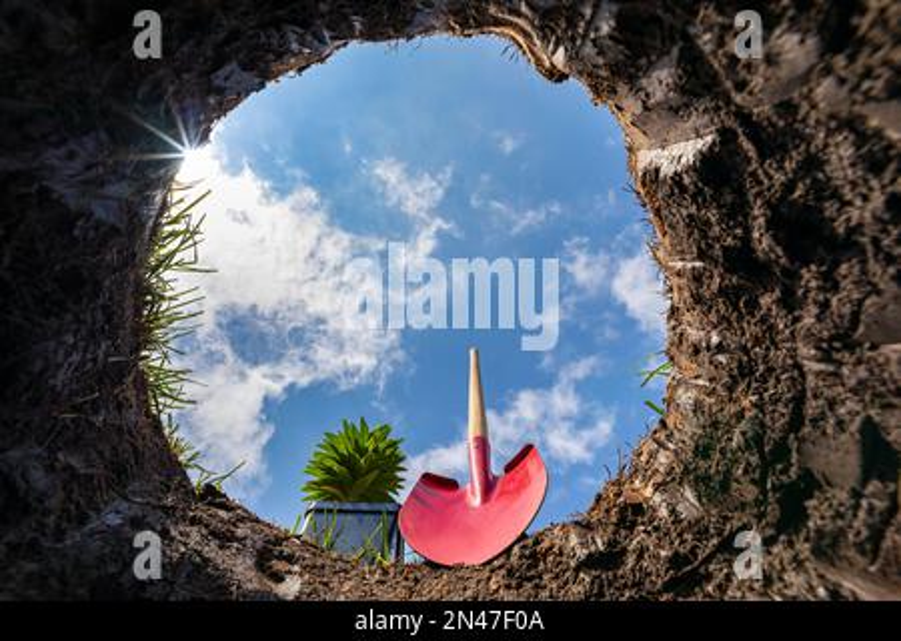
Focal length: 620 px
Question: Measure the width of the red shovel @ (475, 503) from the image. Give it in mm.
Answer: About 204 mm.

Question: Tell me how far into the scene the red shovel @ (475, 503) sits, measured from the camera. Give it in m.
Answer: Depth: 1.152 m.

